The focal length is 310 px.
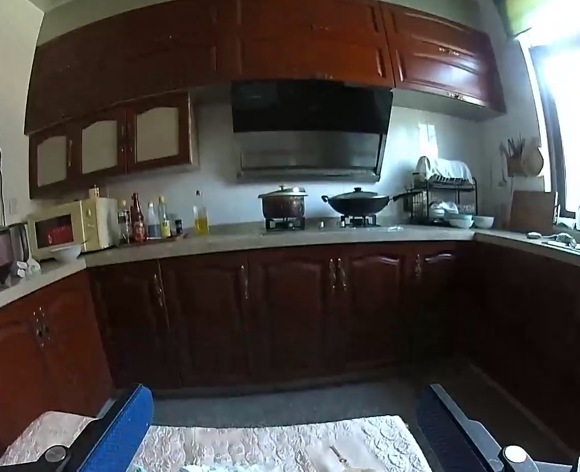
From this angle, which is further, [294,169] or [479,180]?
[479,180]

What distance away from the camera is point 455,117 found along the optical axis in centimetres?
202.4

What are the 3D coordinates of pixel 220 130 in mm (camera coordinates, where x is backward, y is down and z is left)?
(-1839, -662, 413)

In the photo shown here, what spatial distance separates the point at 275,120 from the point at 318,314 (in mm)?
1065

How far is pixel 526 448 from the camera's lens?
0.78 m

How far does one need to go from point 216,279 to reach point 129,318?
0.48 metres

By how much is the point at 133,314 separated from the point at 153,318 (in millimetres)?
103

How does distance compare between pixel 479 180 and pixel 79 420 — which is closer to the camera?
pixel 79 420

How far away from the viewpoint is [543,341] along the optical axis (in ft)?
3.16

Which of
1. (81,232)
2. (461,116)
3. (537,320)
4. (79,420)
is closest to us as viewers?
(79,420)

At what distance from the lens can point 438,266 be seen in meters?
1.50

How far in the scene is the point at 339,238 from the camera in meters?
1.41

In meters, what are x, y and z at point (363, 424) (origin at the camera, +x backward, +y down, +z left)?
(-0.491, 0.340, -0.141)

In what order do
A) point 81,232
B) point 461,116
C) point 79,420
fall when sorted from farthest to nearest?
point 461,116 > point 81,232 > point 79,420

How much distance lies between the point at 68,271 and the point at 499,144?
267.9 centimetres

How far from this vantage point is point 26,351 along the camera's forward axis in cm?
72.9

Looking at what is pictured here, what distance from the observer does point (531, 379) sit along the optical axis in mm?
997

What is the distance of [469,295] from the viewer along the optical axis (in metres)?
1.54

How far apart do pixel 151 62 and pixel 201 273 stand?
122.0 centimetres

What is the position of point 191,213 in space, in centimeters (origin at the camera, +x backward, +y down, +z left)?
(-183.3, -14.9, 59.0)

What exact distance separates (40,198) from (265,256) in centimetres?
148.1

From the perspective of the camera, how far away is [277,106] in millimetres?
1635

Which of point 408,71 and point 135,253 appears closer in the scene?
point 135,253
